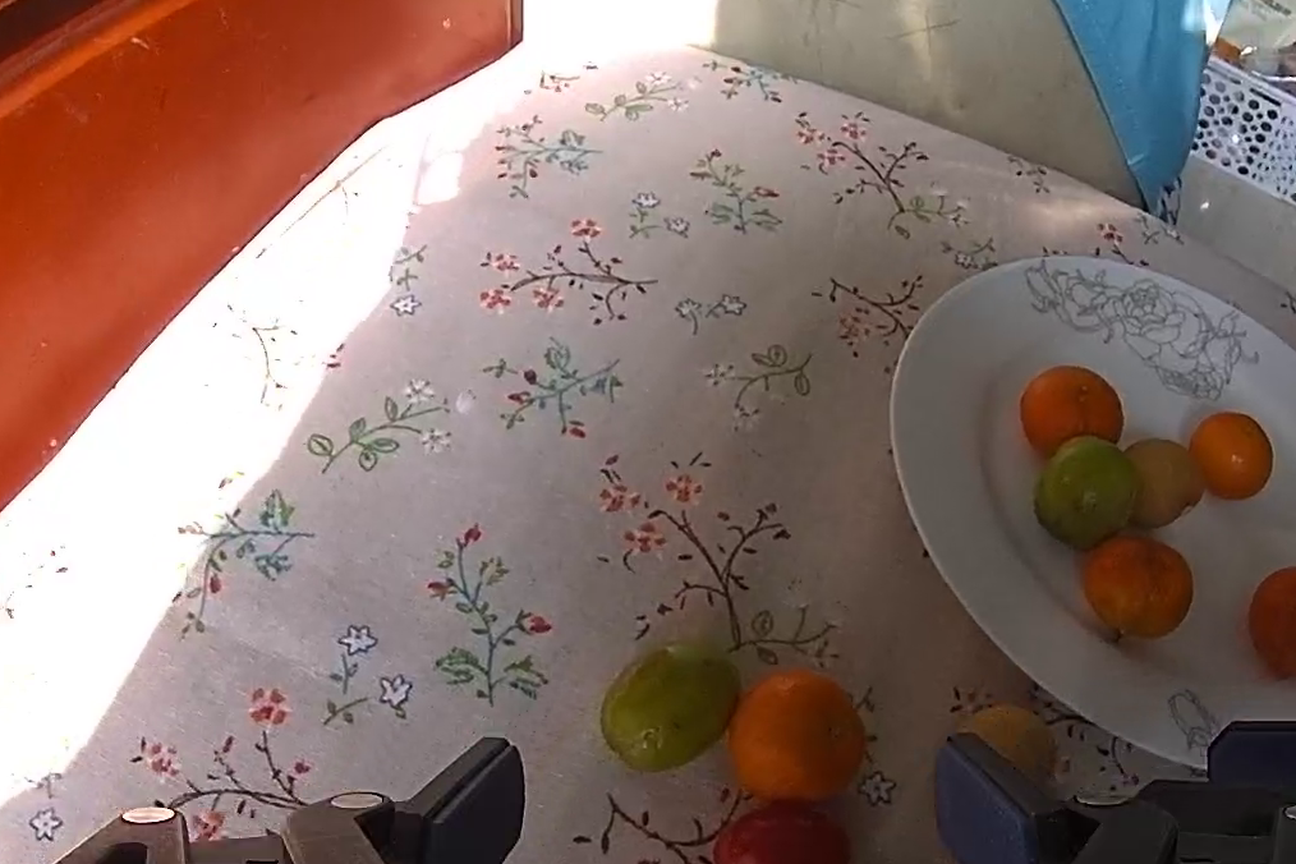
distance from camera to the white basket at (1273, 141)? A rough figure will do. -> 103cm
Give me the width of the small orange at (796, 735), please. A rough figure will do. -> 3cm
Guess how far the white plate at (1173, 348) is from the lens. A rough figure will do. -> 33cm
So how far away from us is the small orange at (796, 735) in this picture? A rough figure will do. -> 21cm
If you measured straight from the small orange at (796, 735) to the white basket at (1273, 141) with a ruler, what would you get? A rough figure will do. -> 121cm
